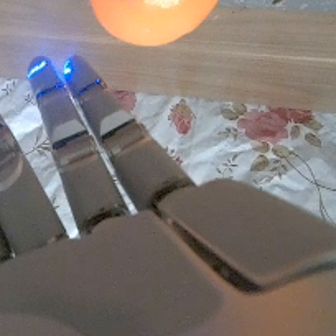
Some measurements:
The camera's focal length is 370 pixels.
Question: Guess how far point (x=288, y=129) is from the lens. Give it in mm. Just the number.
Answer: 590

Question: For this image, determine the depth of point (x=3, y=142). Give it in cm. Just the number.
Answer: 11.5

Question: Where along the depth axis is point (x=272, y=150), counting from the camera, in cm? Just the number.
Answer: 57.7

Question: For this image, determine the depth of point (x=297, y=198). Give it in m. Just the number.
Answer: 0.561

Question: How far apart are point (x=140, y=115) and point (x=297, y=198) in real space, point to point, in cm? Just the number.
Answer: 22.2

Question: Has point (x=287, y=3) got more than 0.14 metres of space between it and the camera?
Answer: Yep

